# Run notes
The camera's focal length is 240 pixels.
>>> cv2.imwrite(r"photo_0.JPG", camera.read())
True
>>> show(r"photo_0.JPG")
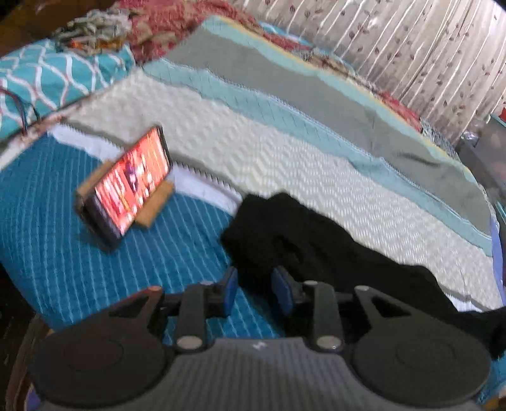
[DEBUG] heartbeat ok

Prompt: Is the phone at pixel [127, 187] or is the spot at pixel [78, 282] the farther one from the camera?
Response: the phone at pixel [127, 187]

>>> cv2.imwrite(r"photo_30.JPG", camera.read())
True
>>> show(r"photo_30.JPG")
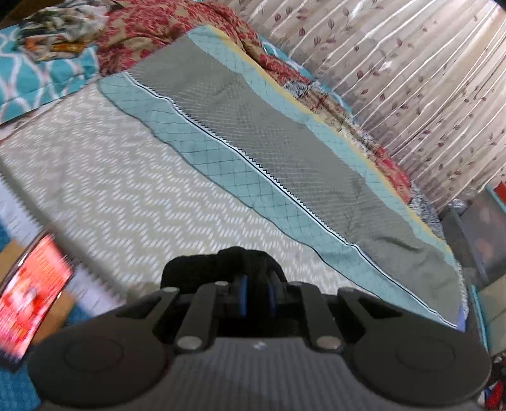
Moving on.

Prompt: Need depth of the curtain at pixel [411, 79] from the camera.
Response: 32.9 inches

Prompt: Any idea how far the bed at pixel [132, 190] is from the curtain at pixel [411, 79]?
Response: 49.2 inches

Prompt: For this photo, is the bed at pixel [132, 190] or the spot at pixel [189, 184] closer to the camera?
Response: the bed at pixel [132, 190]

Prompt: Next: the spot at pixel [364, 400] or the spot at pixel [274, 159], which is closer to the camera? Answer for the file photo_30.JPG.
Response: the spot at pixel [364, 400]

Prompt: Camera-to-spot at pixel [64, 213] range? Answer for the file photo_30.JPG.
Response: 8.7 inches

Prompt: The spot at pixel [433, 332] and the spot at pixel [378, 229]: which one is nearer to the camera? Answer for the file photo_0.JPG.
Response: the spot at pixel [433, 332]

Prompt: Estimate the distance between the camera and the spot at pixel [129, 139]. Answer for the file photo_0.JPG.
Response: 13.4 inches

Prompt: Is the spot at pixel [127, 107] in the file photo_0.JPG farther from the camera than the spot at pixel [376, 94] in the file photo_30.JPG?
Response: no

